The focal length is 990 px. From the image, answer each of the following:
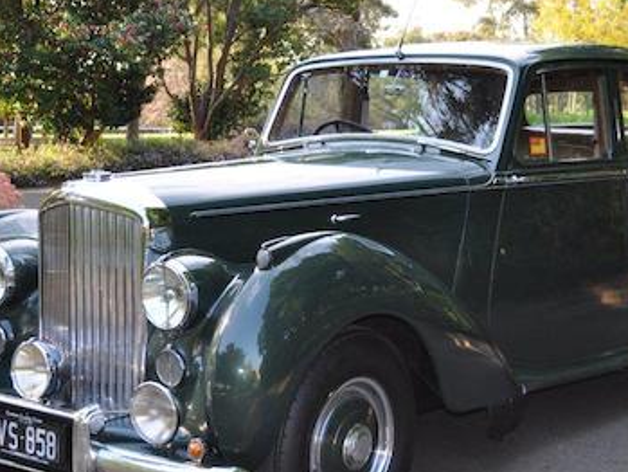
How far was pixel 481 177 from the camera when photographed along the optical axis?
14.0ft

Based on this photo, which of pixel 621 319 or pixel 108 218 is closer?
pixel 108 218

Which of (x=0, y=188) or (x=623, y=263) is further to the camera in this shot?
(x=0, y=188)

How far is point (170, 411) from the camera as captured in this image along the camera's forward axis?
3187mm

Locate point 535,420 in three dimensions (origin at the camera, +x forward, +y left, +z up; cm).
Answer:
(497, -112, -94)

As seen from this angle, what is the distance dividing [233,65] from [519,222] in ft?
56.3

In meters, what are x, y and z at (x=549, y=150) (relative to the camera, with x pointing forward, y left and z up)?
(4.61, -1.10, 0.40)

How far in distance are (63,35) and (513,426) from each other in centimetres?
1397

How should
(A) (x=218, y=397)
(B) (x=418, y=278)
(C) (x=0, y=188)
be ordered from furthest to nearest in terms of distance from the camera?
(C) (x=0, y=188) > (B) (x=418, y=278) > (A) (x=218, y=397)

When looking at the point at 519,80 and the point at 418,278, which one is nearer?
the point at 418,278

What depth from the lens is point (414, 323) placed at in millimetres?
3617

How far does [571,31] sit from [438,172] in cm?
3290

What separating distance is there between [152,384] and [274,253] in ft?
1.96

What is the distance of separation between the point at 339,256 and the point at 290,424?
0.60 metres

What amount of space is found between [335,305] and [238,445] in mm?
567

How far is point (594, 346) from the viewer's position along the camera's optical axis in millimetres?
4850

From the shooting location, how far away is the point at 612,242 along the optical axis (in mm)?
4922

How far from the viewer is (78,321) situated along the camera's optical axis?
3.70 meters

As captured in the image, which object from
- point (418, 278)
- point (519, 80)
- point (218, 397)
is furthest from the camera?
point (519, 80)

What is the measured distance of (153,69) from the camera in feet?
60.1

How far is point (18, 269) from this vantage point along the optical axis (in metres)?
3.86

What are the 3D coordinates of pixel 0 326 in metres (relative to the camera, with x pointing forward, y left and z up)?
(3.84, 1.20, -0.35)

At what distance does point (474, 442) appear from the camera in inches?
184
